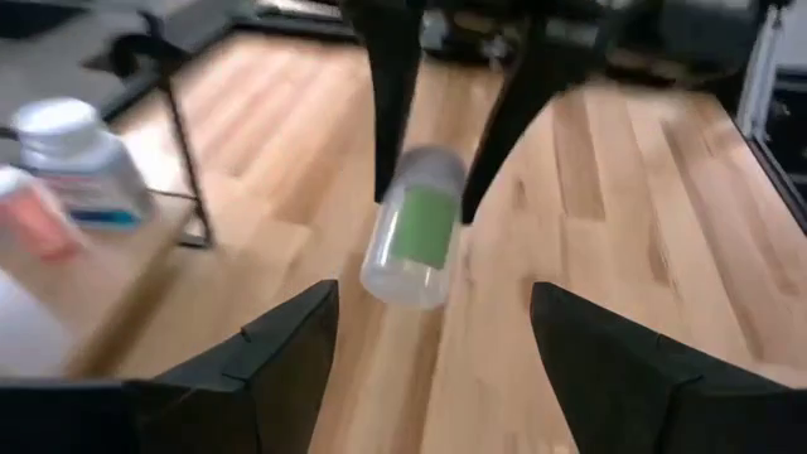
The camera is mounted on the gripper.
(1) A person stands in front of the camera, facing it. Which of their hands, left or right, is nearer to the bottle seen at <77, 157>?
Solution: right
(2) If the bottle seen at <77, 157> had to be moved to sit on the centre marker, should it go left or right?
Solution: right
